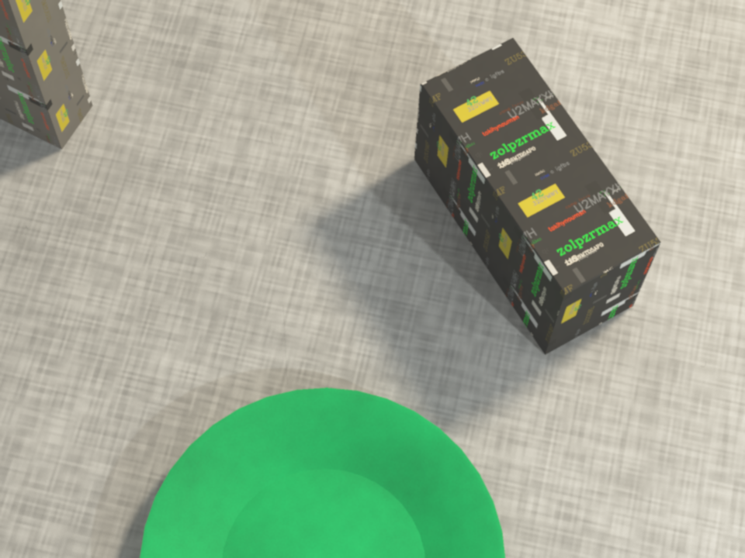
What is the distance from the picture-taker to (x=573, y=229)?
87.1cm

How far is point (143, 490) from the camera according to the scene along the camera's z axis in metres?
0.91

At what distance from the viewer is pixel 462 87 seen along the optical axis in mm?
907

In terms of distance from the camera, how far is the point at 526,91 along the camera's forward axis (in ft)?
2.97

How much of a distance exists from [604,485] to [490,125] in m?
0.22

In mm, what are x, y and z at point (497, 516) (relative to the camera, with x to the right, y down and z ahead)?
(71, 135, 878)

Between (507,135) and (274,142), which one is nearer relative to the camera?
(507,135)

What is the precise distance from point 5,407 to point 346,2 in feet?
1.16

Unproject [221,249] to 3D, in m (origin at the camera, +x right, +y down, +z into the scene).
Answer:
(-0.094, -0.018, 0.968)

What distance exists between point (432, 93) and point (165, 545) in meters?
0.30

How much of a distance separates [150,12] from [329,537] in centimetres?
38.1

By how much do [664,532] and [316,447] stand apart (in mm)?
209

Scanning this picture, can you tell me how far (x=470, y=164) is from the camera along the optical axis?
0.90 metres

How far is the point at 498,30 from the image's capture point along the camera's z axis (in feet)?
3.40

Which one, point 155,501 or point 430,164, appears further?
point 430,164

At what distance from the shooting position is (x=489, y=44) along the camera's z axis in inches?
40.57

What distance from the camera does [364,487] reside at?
90.3 cm

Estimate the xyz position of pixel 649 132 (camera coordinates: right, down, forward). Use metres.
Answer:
(0.180, -0.095, 1.005)

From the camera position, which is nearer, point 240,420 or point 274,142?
point 240,420

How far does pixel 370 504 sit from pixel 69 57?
326mm

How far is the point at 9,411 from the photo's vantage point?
3.029 feet
